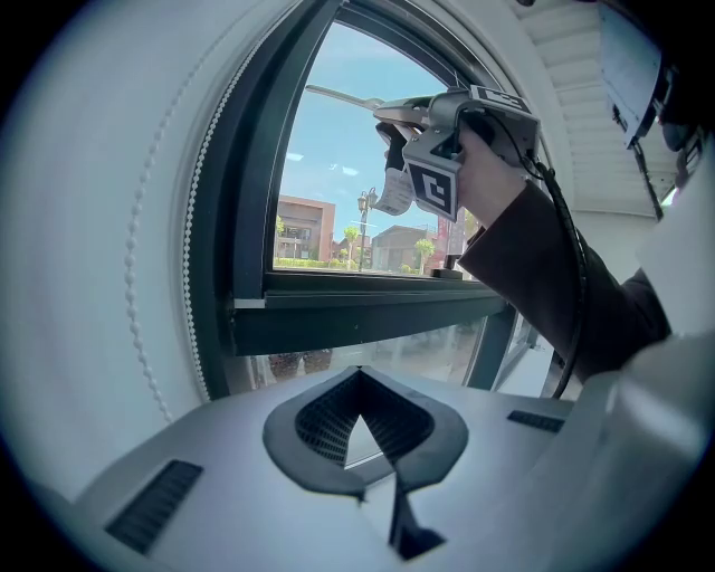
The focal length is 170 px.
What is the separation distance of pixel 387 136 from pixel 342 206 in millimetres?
133

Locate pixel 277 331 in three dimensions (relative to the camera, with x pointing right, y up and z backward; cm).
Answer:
(-9.8, -5.6, -19.6)

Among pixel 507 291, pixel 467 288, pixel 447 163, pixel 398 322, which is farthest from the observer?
pixel 467 288

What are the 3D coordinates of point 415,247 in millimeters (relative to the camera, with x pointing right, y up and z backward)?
(136, 91, -374)

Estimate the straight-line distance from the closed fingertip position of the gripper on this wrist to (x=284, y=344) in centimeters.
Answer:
13.9

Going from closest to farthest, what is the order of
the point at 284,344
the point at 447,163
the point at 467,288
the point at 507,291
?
1. the point at 447,163
2. the point at 507,291
3. the point at 284,344
4. the point at 467,288

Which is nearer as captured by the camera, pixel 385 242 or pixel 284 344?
pixel 284 344

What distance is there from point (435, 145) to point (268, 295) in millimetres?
219

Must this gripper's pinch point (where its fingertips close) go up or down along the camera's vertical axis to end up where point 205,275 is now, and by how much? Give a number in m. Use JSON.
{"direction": "up", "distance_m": 0.063}

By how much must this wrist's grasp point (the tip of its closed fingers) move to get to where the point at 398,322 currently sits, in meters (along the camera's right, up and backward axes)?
(0.064, -0.008, -0.171)

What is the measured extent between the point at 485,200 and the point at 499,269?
0.07 meters

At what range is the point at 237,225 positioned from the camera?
5.72 inches

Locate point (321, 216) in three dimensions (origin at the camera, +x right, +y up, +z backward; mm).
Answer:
(-59, 118, -269)

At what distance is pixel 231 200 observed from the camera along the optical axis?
0.455 ft

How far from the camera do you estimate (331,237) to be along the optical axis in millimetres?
284

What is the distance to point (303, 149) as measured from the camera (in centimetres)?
22.7

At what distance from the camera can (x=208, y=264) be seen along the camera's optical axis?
117 millimetres

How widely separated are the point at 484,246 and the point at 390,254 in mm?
222

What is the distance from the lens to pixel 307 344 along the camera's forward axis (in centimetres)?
21.8

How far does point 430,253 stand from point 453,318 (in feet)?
0.55

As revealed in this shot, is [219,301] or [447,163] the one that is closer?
[447,163]

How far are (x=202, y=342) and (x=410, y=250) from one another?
0.39 meters

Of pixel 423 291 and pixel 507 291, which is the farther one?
pixel 423 291

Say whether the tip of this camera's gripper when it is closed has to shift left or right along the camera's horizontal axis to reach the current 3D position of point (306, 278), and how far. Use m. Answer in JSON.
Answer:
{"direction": "left", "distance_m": 0.072}

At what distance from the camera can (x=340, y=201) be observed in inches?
10.98

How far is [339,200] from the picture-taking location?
27.7cm

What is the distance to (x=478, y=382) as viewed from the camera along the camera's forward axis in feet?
2.12
